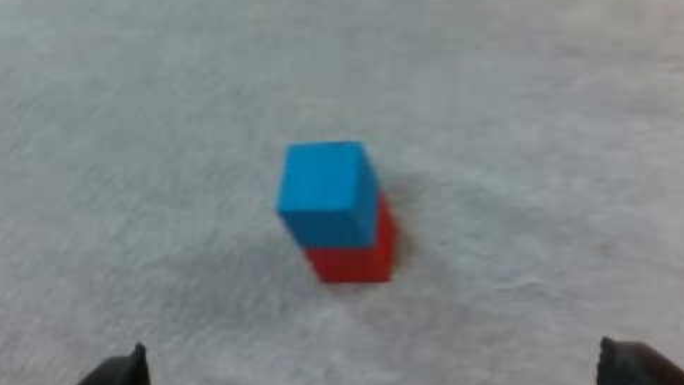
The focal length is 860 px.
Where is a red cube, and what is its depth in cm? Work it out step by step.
Location: (359, 256)
Opposite edges: (323, 282), (394, 230)
Size in pixels = √((394 - 323)² + (282 - 230)²) = 88 px
True size ≈ 4.9 cm
Depth = focal length × true size / size in pixels = 860 × 4.9 / 88 = 47.9 cm
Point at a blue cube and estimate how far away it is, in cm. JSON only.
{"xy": [327, 192], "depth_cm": 41.8}
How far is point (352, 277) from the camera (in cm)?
47.1
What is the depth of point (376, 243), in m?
0.451
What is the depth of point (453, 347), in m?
0.441
